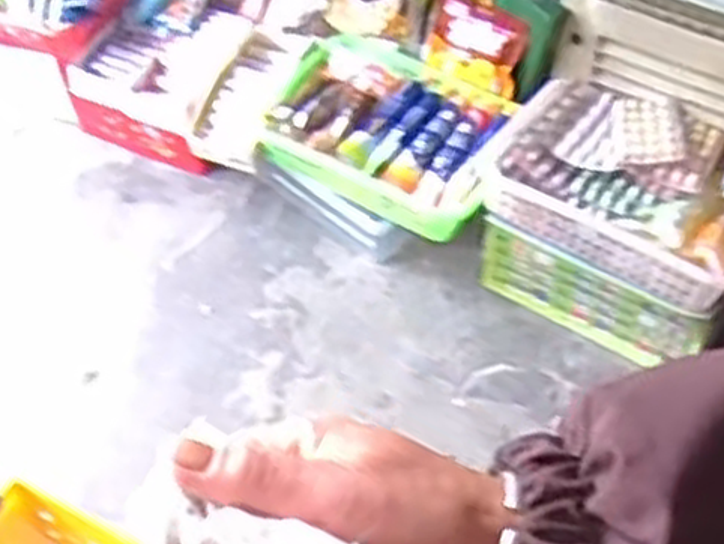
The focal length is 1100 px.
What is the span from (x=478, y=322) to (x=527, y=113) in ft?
0.733

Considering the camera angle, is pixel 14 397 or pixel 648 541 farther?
pixel 14 397

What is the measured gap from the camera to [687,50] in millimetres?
1084

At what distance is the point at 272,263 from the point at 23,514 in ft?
2.537

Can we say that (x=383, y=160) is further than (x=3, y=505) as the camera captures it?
Yes

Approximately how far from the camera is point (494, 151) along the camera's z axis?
1089 mm

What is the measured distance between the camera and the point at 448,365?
113.2 cm

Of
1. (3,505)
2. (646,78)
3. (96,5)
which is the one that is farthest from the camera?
(96,5)

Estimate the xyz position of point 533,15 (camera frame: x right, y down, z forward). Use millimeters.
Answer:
(174, -260, 1128)

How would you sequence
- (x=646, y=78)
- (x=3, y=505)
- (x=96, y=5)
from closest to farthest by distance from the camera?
(x=3, y=505) → (x=646, y=78) → (x=96, y=5)

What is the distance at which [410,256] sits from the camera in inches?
47.34

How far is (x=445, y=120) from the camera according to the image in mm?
1164

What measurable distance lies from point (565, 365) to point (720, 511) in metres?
0.801

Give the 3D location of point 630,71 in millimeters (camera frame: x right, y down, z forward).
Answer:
(268, -201, 1120)

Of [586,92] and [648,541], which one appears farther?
[586,92]

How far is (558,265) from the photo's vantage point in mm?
1097

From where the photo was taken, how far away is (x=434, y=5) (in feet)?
3.917

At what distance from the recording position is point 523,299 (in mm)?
1180

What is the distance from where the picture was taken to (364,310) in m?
1.165

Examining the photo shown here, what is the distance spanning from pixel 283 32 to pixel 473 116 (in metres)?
0.264

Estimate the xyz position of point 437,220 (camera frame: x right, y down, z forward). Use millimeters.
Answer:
(77, -53, 1129)

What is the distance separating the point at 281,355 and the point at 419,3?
1.346ft

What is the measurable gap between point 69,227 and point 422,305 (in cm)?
41.7
